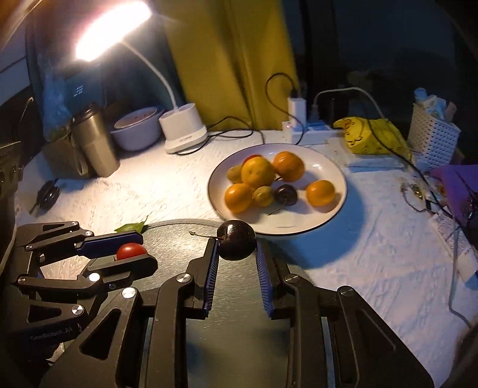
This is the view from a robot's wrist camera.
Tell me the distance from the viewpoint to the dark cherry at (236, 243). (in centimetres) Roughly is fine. It's about 11 cm away.
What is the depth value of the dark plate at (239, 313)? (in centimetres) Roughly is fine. I'd estimate 14 cm.
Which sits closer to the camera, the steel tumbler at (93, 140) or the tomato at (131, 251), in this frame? The tomato, by the look of it.
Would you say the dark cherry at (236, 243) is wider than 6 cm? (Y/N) N
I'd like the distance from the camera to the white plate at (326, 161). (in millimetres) I'd estimate 241 mm.
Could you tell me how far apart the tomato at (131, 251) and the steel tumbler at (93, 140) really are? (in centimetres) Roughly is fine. roughly 32 cm
